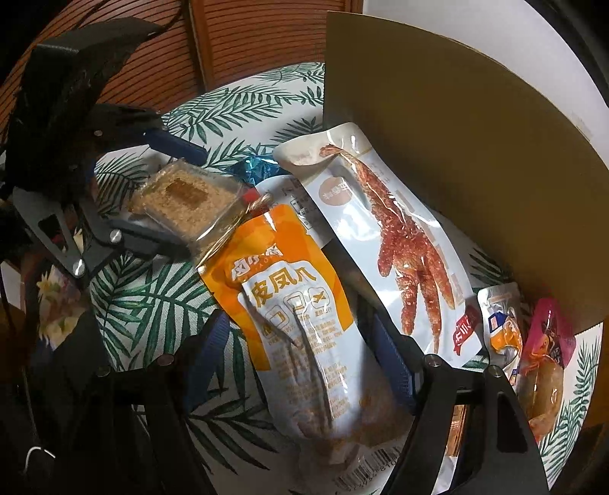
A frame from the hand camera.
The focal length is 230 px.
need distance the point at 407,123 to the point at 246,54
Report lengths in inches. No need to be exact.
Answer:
Just about 30 in.
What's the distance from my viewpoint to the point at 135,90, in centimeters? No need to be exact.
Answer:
It's roughly 43 cm from the lens.
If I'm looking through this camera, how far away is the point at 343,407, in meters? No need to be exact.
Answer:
Somewhere near 0.08 m.
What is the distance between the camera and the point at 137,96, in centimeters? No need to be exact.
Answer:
That's 45 cm.
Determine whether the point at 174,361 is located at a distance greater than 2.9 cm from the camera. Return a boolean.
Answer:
True
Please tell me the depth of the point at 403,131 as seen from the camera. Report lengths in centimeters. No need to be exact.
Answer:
About 11 cm.
